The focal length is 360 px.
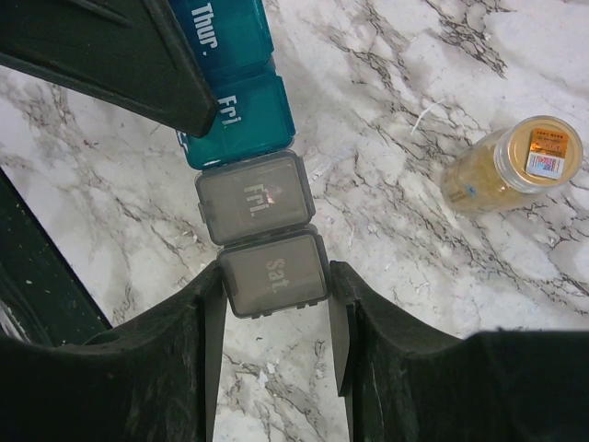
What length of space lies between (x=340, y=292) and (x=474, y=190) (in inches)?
6.14

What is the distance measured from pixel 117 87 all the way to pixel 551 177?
203 millimetres

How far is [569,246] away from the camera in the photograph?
27.2 centimetres

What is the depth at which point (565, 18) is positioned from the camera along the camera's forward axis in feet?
0.95

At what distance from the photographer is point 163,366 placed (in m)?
0.07

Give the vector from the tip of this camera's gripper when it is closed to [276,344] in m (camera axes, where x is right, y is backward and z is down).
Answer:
(-0.009, -0.133, 0.077)

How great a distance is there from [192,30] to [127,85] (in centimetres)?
2.9

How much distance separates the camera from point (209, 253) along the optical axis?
293mm

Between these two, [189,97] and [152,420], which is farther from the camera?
[189,97]

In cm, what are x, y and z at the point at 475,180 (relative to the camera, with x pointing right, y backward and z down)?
(11.1, -22.3, -2.6)

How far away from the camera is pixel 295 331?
0.28m

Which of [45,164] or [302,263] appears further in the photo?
[45,164]

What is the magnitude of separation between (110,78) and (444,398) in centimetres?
12.1

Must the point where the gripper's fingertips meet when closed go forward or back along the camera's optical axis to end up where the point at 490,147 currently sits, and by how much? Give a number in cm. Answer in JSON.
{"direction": "forward", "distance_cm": 5.9}

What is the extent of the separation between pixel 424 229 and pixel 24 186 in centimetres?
34.1

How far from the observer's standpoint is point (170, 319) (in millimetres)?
86

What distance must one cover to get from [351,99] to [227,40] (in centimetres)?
19.4

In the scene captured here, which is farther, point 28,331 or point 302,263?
point 28,331

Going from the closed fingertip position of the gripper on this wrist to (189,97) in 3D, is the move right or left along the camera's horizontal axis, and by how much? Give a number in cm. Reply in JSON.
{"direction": "left", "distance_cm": 2.7}

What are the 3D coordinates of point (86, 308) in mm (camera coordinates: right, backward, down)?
(-173, -297, 71)

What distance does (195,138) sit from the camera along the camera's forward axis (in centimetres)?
12.4

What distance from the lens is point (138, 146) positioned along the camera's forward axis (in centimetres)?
30.7

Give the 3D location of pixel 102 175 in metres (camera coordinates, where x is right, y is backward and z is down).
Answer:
(-0.165, -0.307, -0.040)

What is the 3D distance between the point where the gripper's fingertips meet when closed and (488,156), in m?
0.14

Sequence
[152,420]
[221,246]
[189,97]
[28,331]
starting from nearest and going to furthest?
[152,420] < [189,97] < [221,246] < [28,331]

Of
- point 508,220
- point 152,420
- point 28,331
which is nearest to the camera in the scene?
point 152,420

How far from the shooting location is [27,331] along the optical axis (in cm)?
29.8
